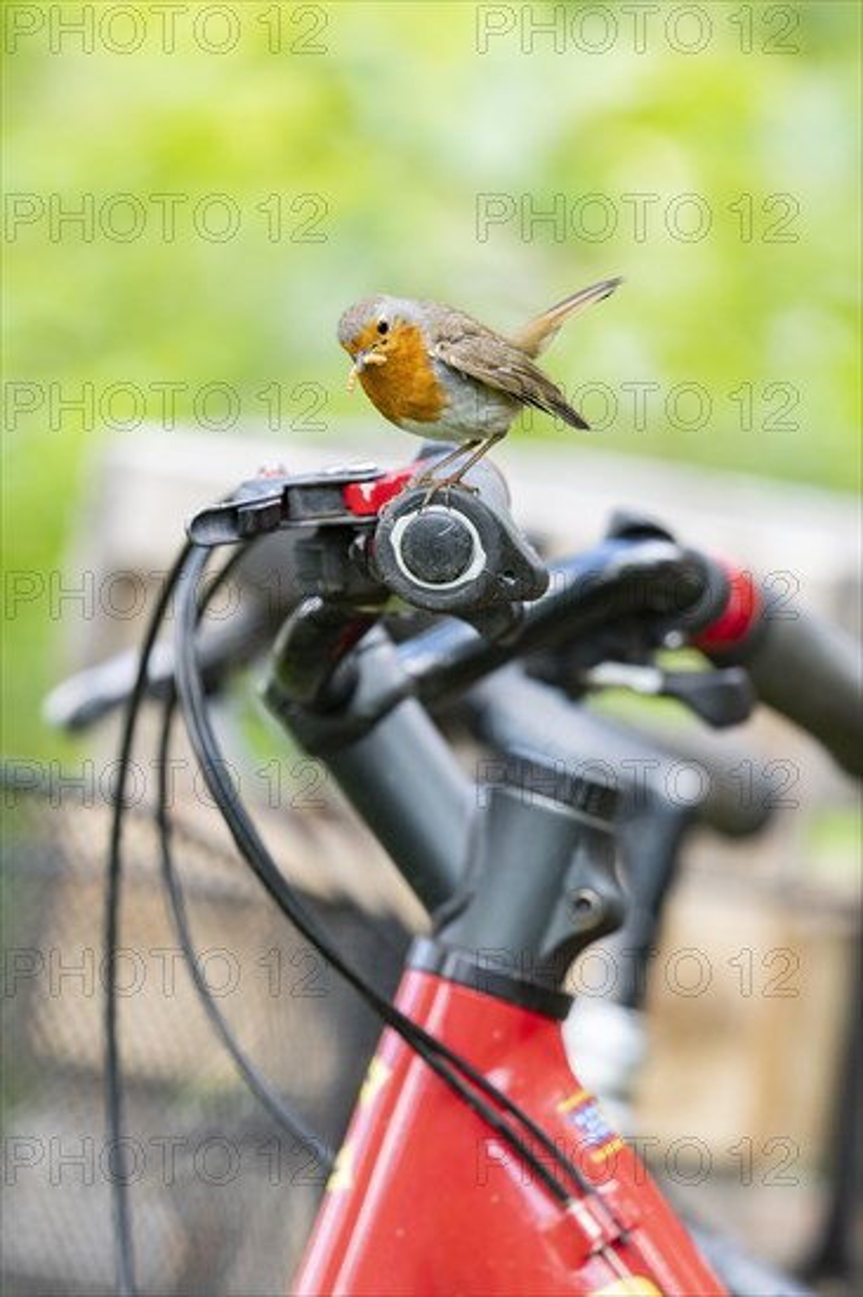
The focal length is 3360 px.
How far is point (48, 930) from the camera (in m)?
2.180
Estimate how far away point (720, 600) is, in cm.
184.3
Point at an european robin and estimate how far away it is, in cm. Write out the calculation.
Pixel: (456, 369)
Opposite edges: (354, 364), (555, 383)
Apparent size = √((555 - 354)² + (383 - 364)²) = 202 px
Actual size ≈ 9.3 cm
Depth = focal length × actual size / apparent size = 3360 × 9.3 / 202 = 154.7 cm
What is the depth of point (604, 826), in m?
1.757
